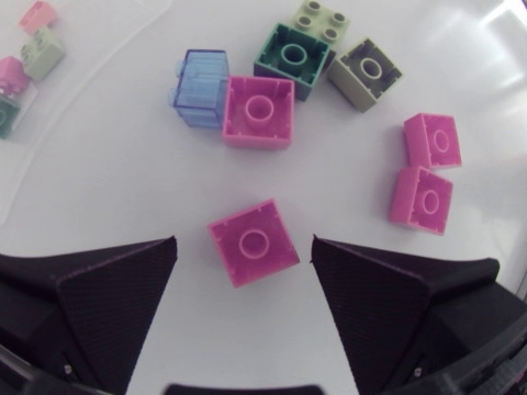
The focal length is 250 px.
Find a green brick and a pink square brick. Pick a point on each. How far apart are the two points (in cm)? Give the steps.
Green brick: at (49, 45), depth ≈ 11.9 cm
Pink square brick: at (249, 235), depth ≈ 11.1 cm
Offset in the image plane ≈ 18.8 cm
Depth offset = 11.9 − 11.1 = 0.8 cm
Distance = √(offset in the image plane² + depth offset²) = √(18.8² + 0.8²) = 18.8 cm
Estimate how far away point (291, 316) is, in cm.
12.3
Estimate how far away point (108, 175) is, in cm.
13.1
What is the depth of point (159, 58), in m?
0.137
